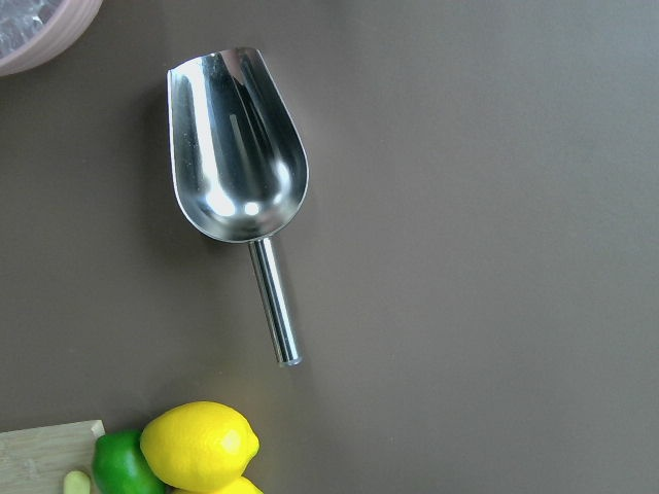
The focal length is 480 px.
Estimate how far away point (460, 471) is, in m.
0.42
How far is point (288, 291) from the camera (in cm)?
39.6
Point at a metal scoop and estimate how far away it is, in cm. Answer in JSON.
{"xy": [239, 160], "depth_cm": 35.6}
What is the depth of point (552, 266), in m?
0.40
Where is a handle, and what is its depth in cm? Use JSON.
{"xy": [262, 251], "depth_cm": 34.1}
